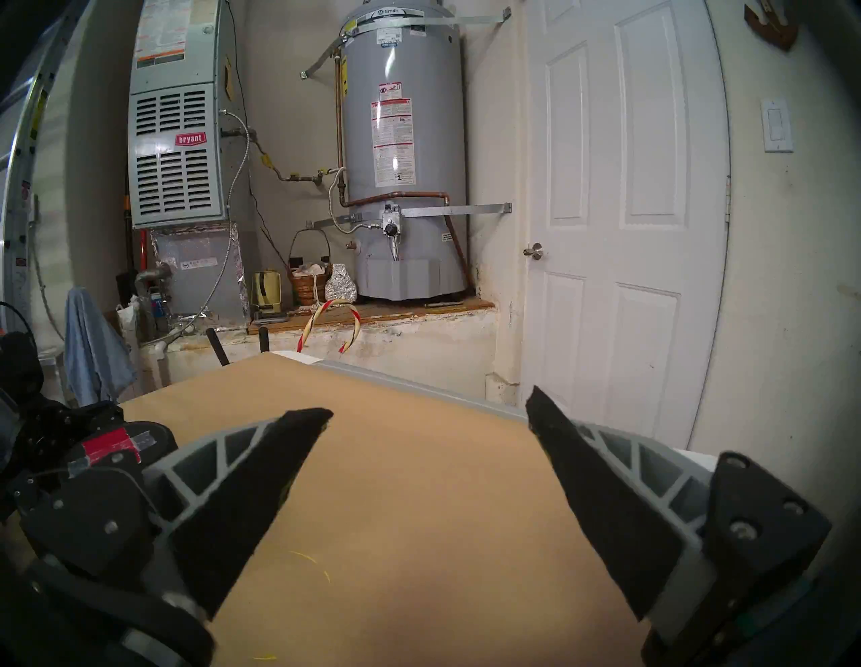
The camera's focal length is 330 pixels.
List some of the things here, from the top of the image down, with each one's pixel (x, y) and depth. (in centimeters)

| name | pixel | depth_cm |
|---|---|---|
| gray water heater | [403, 104] | 137.3 |
| white door | [629, 172] | 88.1 |
| silver foil object | [340, 285] | 163.9 |
| wicker basket | [303, 286] | 157.6 |
| yellow container | [267, 286] | 145.1 |

